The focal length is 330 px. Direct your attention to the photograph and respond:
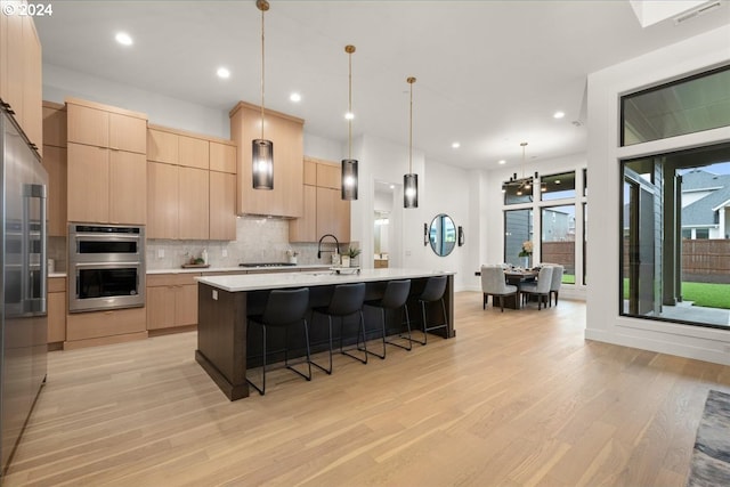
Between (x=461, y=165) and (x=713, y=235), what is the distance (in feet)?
19.8

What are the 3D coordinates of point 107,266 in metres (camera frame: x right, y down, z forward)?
(-3.21, 0.29, 4.18)

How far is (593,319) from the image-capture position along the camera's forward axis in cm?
446

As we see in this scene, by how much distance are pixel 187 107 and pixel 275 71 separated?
1888 mm

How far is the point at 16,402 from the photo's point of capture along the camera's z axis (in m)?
1.99

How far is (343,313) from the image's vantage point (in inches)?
132

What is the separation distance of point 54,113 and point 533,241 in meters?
9.70

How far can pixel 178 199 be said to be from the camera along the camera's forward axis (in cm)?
496

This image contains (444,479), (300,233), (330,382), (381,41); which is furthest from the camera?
(300,233)

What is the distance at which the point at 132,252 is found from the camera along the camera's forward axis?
4363 mm

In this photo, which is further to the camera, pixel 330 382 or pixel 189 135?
pixel 189 135

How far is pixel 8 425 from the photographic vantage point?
1.83m

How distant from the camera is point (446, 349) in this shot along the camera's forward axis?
4062 mm

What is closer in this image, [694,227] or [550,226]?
[694,227]

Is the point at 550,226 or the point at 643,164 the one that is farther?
the point at 550,226

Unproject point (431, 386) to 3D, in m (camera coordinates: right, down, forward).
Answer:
(0.60, 1.28, 3.01)

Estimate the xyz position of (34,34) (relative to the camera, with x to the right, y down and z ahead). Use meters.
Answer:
(-2.79, -1.76, 2.82)

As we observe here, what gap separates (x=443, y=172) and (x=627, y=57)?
5.10m

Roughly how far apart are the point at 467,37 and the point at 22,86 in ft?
13.1

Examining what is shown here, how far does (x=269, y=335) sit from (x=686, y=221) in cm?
509

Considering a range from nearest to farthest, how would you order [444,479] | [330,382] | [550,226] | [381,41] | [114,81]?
[444,479] → [330,382] → [381,41] → [114,81] → [550,226]

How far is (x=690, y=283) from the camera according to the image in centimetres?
400

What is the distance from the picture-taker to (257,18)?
3410mm
